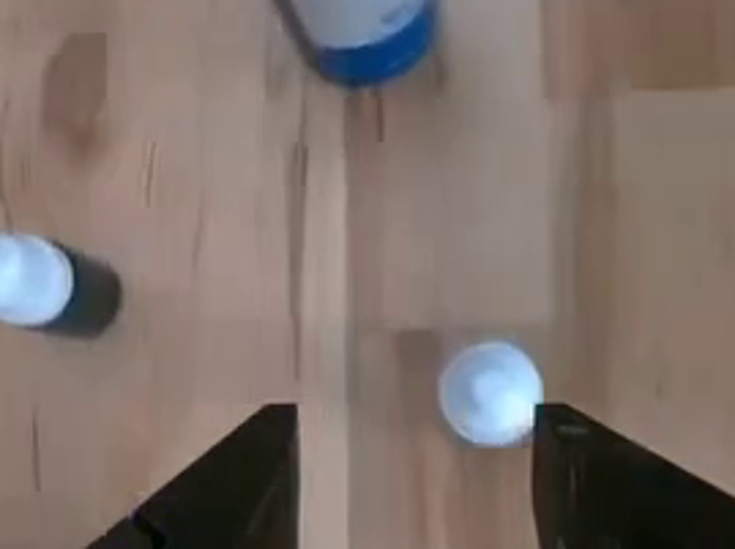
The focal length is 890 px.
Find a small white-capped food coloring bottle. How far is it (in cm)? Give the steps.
Position in the image: (493, 394)
Endpoints: (490, 340), (490, 446)
Size in pixels = 446 − 340 = 106 px
Physical size ≈ 1.9 cm
Depth = focal length × physical size / size in pixels = 890 × 1.9 / 106 = 16.0 cm
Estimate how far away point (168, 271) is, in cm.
20.1
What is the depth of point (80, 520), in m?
0.195
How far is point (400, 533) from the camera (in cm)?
18.3
